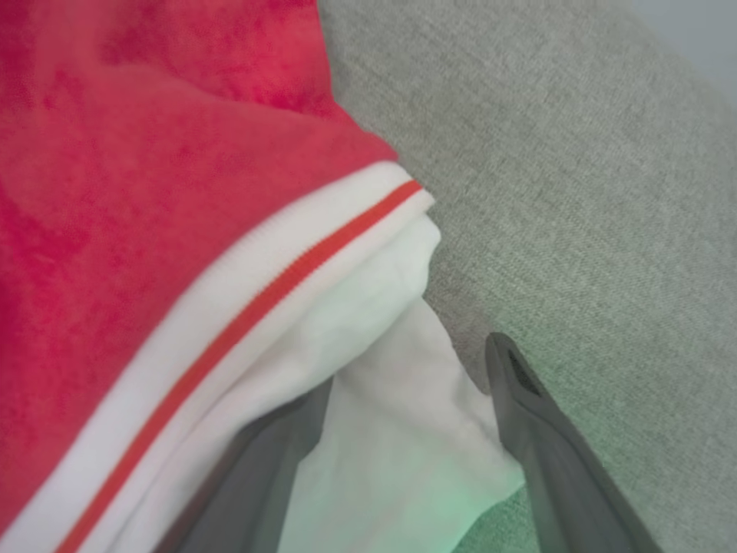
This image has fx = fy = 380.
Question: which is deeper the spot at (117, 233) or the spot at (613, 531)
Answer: the spot at (117, 233)

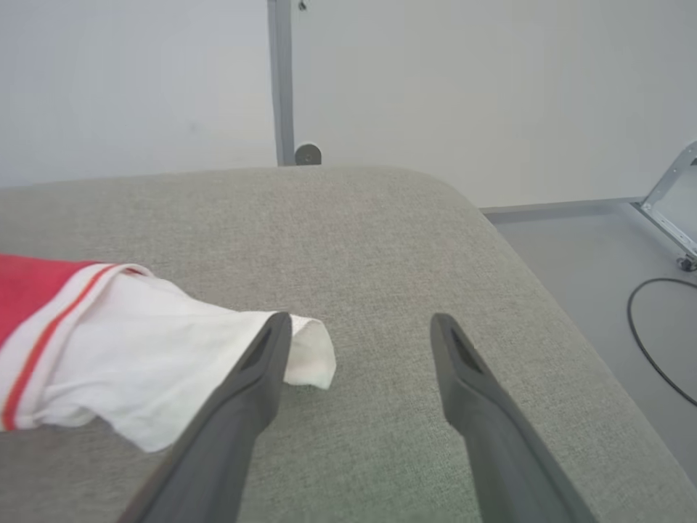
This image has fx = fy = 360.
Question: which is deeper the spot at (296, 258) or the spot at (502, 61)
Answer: the spot at (502, 61)

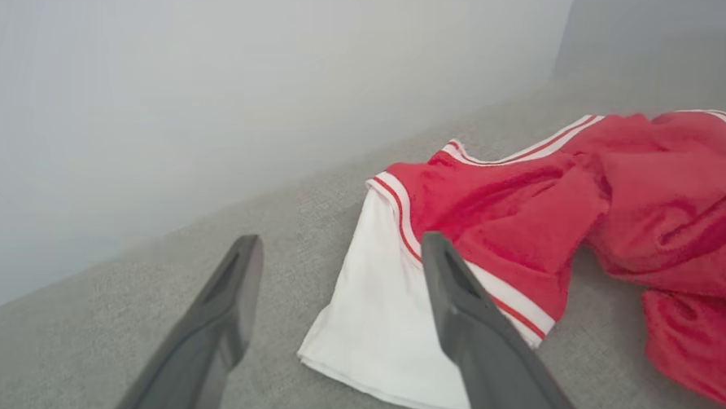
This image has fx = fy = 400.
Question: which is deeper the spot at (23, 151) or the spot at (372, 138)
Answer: the spot at (372, 138)

